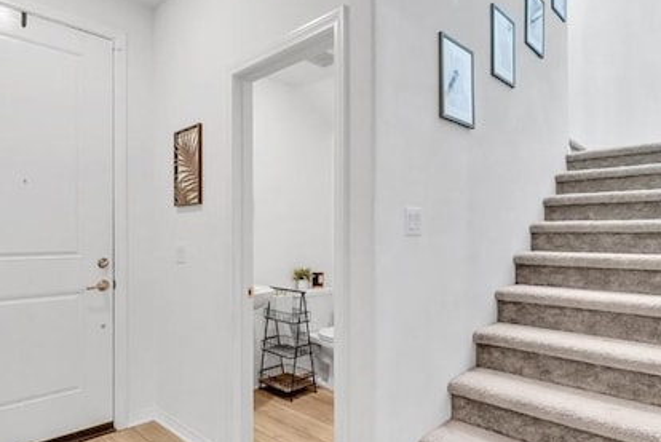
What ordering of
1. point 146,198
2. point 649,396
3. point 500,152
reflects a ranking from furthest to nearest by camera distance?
point 146,198, point 500,152, point 649,396

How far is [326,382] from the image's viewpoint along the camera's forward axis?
345 cm

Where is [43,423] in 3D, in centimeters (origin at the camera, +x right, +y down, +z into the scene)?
(-158, 112, 241)

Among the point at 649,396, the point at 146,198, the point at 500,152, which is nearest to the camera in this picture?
the point at 649,396

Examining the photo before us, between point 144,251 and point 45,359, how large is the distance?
31.8 inches

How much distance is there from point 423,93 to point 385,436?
1.33 metres

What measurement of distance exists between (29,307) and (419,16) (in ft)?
7.95

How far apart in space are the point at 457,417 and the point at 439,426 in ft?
0.38

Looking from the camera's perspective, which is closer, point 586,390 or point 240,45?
point 586,390

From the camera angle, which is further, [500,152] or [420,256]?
[500,152]

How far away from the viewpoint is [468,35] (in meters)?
2.14

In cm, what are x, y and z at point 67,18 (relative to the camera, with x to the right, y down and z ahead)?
(-149, -115, 260)

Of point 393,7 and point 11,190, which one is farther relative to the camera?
point 11,190

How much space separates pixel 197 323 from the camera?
250cm

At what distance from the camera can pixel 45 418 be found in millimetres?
2421

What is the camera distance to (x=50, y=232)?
8.12 feet

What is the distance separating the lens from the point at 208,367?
7.89 feet

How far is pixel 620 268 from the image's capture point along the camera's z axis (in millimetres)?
2122

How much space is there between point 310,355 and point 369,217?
2.26 meters

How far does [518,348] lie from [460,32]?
1461mm

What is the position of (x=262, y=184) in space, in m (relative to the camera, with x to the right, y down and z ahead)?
(-0.58, -0.30, 3.84)

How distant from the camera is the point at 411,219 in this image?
5.70ft

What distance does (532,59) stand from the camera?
2.82m
